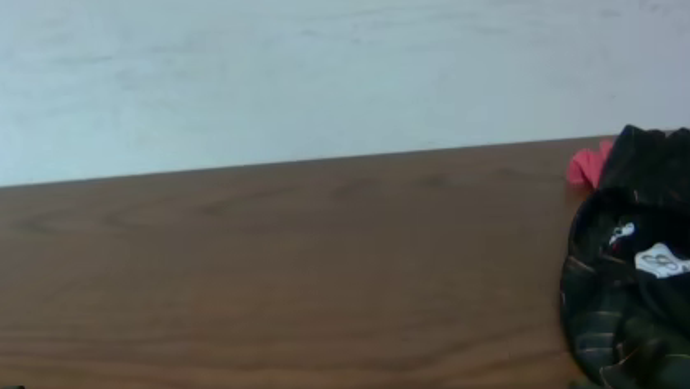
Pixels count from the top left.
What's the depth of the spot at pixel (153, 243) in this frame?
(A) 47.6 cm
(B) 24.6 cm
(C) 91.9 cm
A
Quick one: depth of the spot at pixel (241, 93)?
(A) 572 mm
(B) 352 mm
A
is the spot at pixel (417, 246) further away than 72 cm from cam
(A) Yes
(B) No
B
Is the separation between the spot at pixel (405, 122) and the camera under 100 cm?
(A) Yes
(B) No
A
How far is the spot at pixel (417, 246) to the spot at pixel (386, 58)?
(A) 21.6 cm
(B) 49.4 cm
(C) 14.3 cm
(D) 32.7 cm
A
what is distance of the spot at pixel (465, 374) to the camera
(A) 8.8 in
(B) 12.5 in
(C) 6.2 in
B
